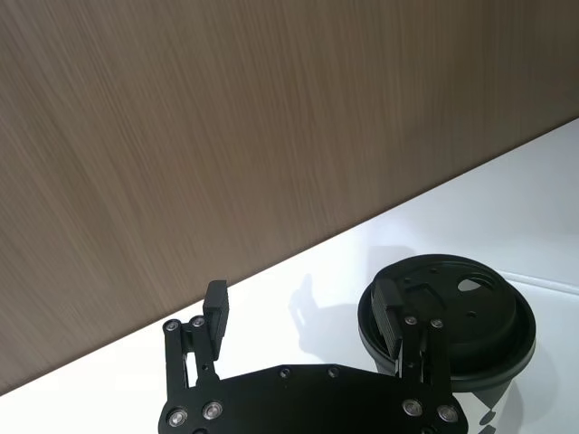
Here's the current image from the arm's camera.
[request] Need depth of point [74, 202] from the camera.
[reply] 12.7 inches.
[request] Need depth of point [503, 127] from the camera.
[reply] 21.1 inches.
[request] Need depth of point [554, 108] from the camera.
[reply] 22.5 inches.
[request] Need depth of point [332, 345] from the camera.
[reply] 12.3 inches.
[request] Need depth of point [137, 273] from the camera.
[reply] 14.7 inches.
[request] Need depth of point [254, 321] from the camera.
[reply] 14.3 inches.
